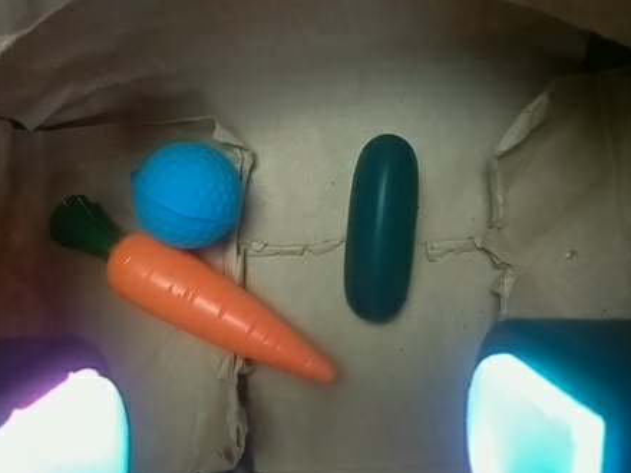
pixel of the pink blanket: No pink blanket in view
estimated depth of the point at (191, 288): 17.6 centimeters
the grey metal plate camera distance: No grey metal plate in view
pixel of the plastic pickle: (380, 225)
